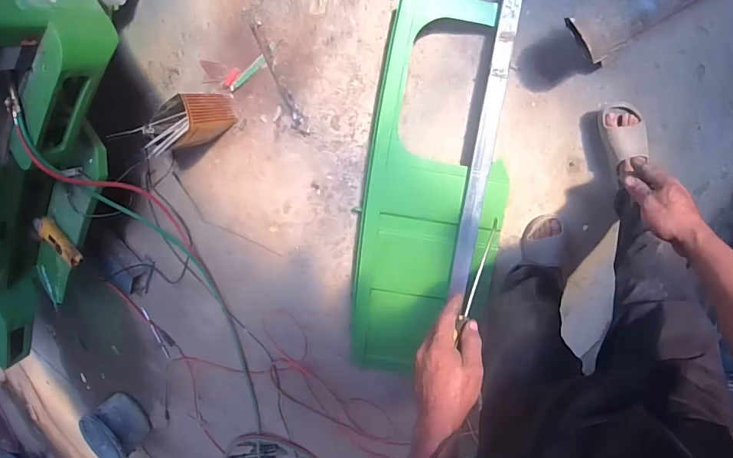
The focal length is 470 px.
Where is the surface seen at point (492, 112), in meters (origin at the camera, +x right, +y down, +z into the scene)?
(0.313, -0.295, 1.127)

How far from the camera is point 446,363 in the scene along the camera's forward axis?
19.59 inches

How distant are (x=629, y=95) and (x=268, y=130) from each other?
42.14 inches

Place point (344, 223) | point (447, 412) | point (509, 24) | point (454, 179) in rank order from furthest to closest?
1. point (344, 223)
2. point (454, 179)
3. point (509, 24)
4. point (447, 412)

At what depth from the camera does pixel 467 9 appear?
1085 millimetres

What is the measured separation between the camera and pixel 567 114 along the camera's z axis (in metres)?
1.13

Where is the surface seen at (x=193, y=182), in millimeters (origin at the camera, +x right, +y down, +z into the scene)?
(-644, -154, 1631)

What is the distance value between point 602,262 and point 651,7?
0.69m

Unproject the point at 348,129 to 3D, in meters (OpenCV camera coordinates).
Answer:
(-0.058, -0.288, 1.357)

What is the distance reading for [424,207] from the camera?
1232 mm

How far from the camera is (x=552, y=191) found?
1183 millimetres

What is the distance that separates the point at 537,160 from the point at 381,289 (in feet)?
1.85

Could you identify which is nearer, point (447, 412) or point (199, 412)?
point (447, 412)

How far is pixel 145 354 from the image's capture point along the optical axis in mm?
2020

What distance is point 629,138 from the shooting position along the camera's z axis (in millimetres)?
985

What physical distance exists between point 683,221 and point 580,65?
792 mm

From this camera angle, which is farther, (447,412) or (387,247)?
(387,247)

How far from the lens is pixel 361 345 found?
54.97 inches

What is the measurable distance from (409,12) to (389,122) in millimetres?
295

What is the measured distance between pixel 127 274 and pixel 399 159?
1231mm

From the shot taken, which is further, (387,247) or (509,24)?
(387,247)

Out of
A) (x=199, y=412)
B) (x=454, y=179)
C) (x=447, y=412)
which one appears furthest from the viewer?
(x=199, y=412)

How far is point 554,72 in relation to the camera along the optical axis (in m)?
1.10
